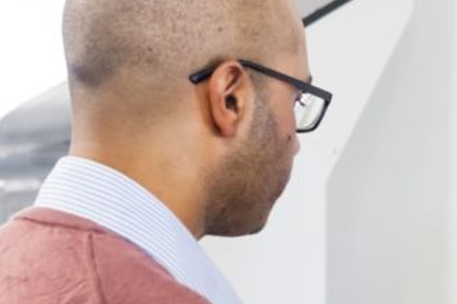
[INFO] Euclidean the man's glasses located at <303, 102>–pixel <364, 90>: 0.86 meters
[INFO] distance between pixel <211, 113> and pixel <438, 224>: 1.01 meters
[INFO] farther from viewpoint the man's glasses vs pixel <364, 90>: pixel <364, 90>
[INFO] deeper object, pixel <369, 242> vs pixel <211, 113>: pixel <369, 242>
